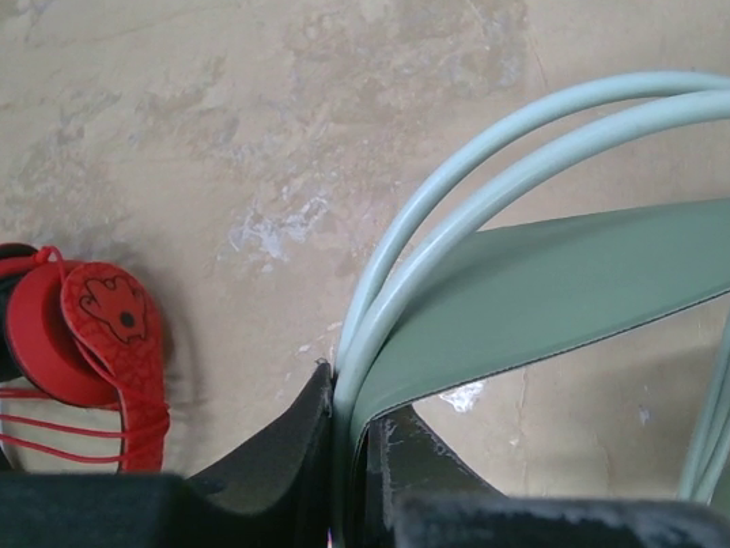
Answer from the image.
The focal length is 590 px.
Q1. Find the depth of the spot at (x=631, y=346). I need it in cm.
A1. It's about 28.0 centimeters away.

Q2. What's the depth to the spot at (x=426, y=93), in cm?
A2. 32.9 centimeters, roughly.

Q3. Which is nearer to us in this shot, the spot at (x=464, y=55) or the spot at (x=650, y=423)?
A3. The spot at (x=650, y=423) is the nearer one.

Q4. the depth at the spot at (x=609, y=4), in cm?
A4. The spot at (x=609, y=4) sits about 29.9 centimeters away.

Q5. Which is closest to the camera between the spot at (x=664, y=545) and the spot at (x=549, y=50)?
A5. Looks like the spot at (x=664, y=545).

